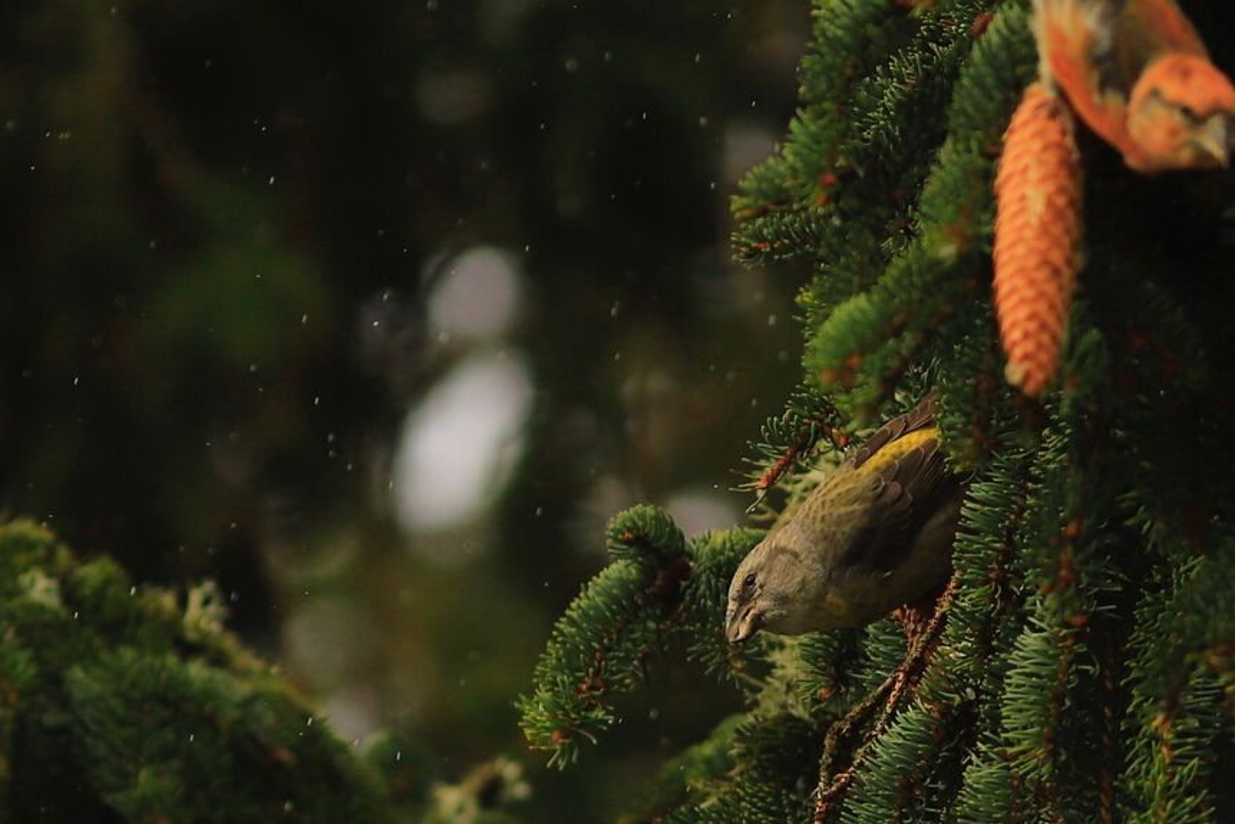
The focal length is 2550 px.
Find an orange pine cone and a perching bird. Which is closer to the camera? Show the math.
Orange pine cone: at (1034, 236), depth ≈ 81.9 cm
Perching bird: at (855, 540), depth ≈ 104.2 cm
Depths: 81.9 < 104.2
Closer: orange pine cone
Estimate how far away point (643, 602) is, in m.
1.139
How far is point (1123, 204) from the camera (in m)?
0.873
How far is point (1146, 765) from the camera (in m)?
0.925
